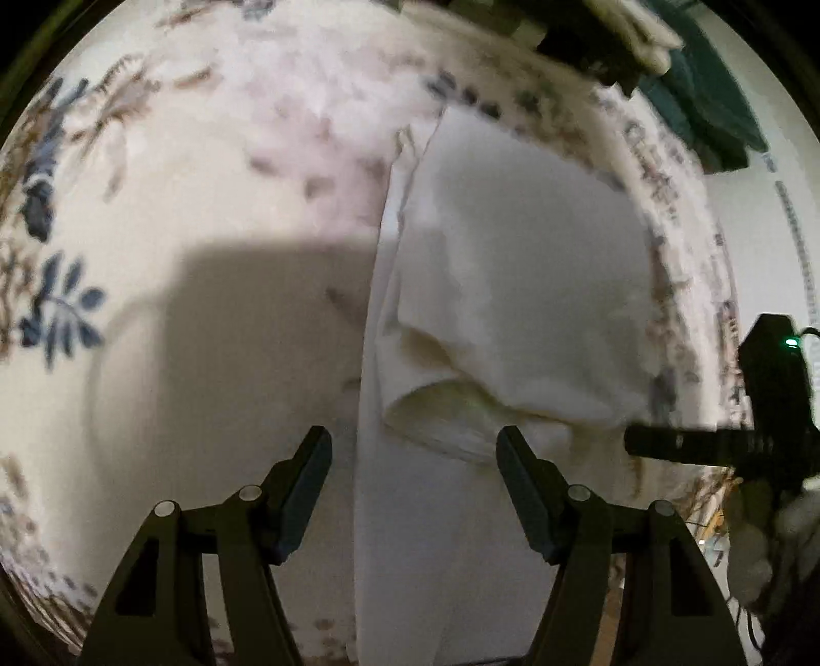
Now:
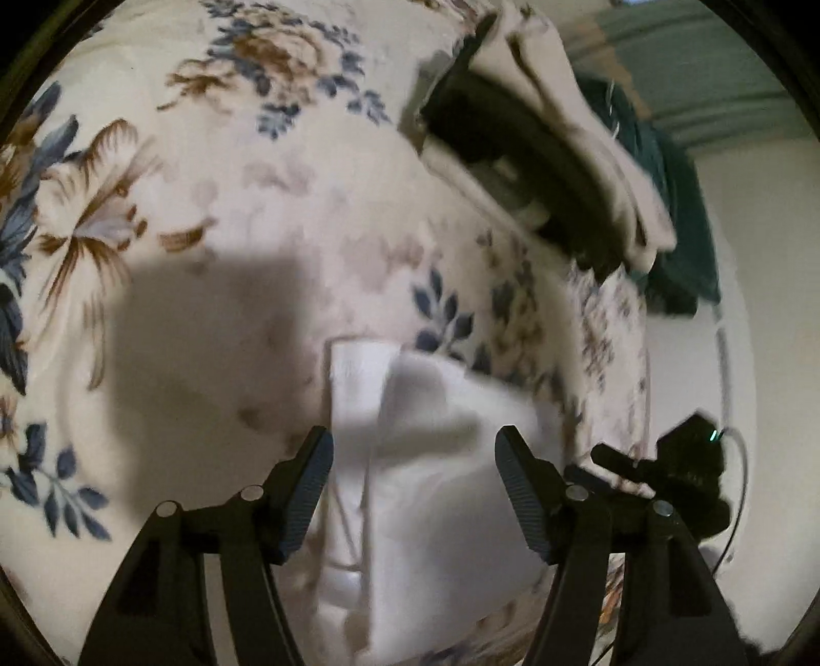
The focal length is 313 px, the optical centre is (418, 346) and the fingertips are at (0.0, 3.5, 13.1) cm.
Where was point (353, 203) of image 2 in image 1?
[344, 32]
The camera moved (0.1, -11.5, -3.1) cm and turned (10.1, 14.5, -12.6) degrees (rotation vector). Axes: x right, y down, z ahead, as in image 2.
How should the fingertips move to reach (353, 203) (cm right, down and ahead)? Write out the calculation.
In image 1: (344, 32)
Lens distortion: too large to triangulate
Depth ≈ 19.4 cm
Right of the camera ≈ -4.4 cm
Down from the camera ≈ -9.7 cm
From the fingertips = (right, down, depth) - fingertips = (-4.4, -9.7, 19.4) - (0.0, 3.5, 13.1) = (-4.4, -13.2, 6.3) cm
Is that point where the fingertips would close? no
